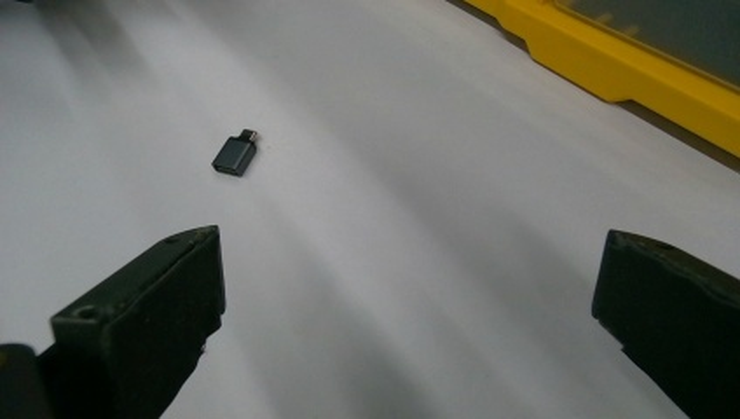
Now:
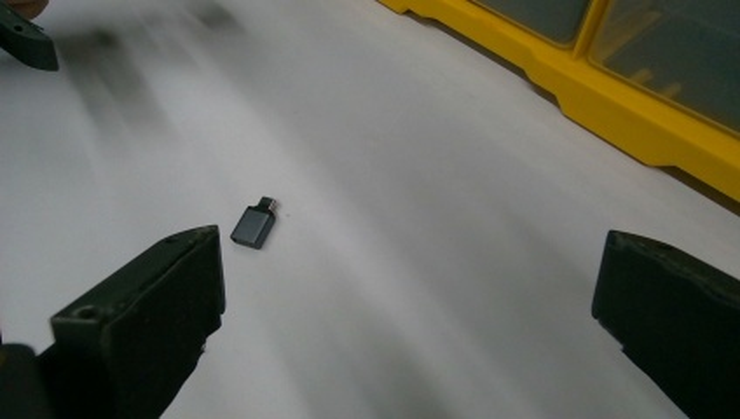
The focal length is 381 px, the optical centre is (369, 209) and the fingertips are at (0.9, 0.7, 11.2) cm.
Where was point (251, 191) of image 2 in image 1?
[232, 125]
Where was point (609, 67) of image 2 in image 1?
[576, 9]
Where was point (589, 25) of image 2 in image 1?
out of view
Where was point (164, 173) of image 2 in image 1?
[146, 113]
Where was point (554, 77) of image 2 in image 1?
[525, 22]
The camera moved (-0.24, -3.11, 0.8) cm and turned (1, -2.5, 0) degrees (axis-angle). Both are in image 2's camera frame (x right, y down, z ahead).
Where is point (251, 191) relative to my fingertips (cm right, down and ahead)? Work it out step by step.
In image 1: (232, 125)
Lens distortion: small
Corrected for the turn = (232, 125) rotated by (-1, 2.5, 0) degrees = (251, 133)
Parallax in y = 133 − 191 = -58 px
Pixels from centre = 133 − 209 = -76 px
Depth = (focal length × move down − pixels from centre × move ahead) ÷ parallax = (381 × (-3.11) − (-76) × 0.8) ÷ (-58) = (-1184.91 − (-60.8)) ÷ (-58) = -1124.11 ÷ (-58) = 19.4 cm
Right of the camera = (x − centre x) × depth ÷ focal length = (251 − 369) × 19.4 ÷ 381 = -6.0 cm
Down from the camera = (y − centre y) × depth ÷ focal length = (191 − 209) × 19.4 ÷ 381 = -0.9 cm
From the fingertips = (right, down, depth) − fingertips = (-6.0, -0.9, 19.4) − (0.9, 0.7, 11.2) = (-6.9, -1.6, 8.2) cm
Between the fingers? no
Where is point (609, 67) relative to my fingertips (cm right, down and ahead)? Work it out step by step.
In image 1: (576, 9)
Lens distortion: small
Corrected for the turn = (576, 9) rotated by (-1, 2.5, 0) degrees = (596, 13)
Parallax in y = 13 − 67 = -54 px
Pixels from centre = 13 − 209 = -196 px
Depth = (focal length × move down − pixels from centre × move ahead) ÷ parallax = (381 × (-3.11) − (-196) × 0.8) ÷ (-54) = (-1184.91 − (-156.8)) ÷ (-54) = -1028.11 ÷ (-54) = 19.0 cm
Right of the camera ≈ 12.2 cm
Down from the camera ≈ -7.1 cm
From the fingertips = (right, down, depth) − fingertips = (12.2, -7.1, 19.0) − (0.9, 0.7, 11.2) = (11.3, -7.8, 7.8) cm
Between the fingers? no
